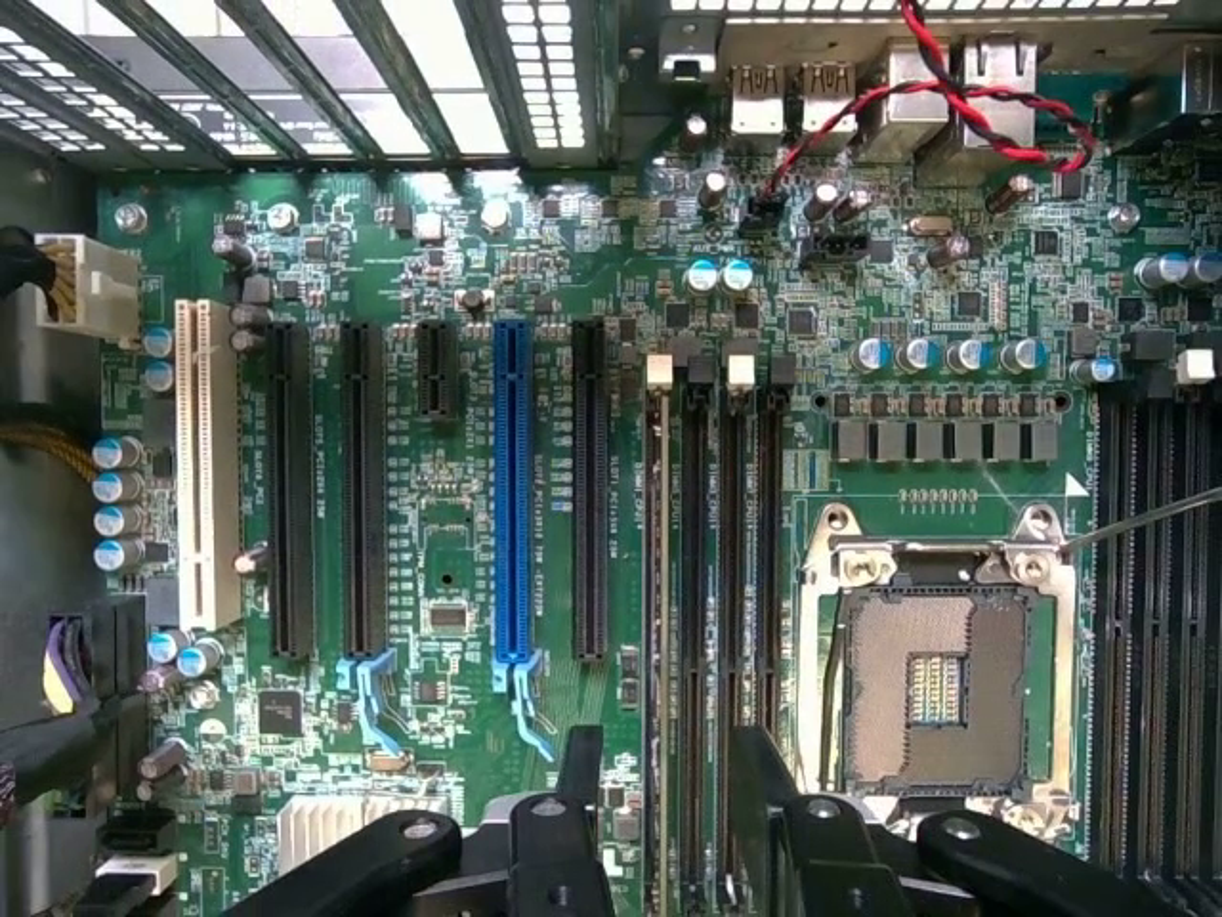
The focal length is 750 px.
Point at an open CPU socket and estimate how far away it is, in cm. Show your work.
Location: (936, 677)
Edge pixels: (799, 672), (1072, 672)
Span in pixels = 1072 - 799 = 273 px
Real span ≈ 7.6 cm
Distance = focal length * real span / span in pixels = 750 * 7.6 / 273 = 20.9 cm
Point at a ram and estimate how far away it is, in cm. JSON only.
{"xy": [655, 575], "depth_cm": 20.7}
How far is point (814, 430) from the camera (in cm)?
20.6
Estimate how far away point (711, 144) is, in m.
0.204
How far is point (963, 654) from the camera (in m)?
0.206
